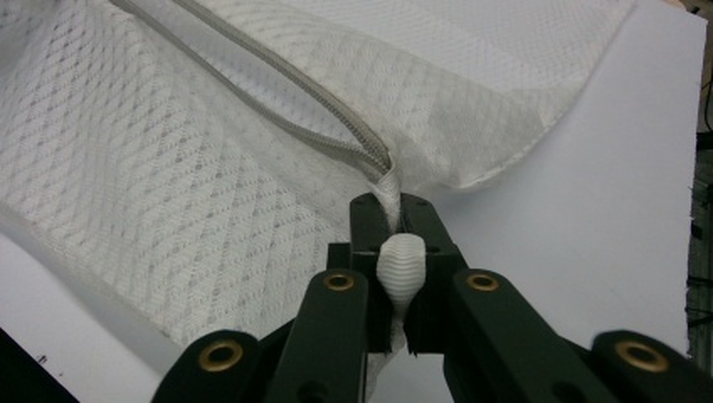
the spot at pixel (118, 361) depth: 0.12 m
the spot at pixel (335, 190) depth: 0.14 m
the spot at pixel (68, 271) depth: 0.12 m
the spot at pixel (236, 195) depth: 0.14 m
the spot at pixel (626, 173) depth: 0.21 m
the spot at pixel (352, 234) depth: 0.09 m
